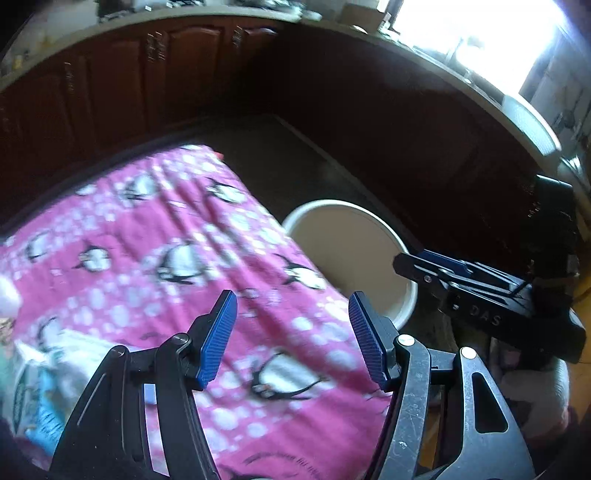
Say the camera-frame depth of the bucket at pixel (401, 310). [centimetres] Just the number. 36.3
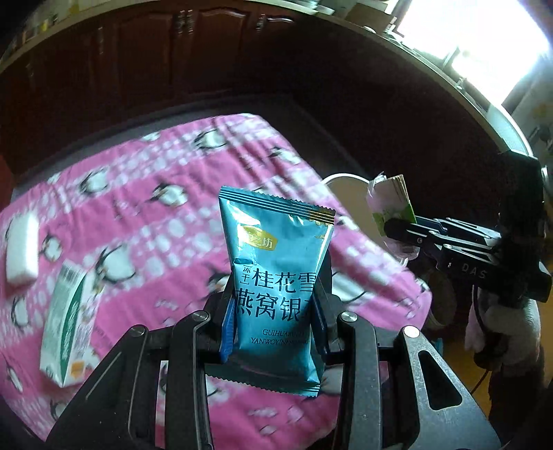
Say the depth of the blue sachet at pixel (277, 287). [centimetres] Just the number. 9.6
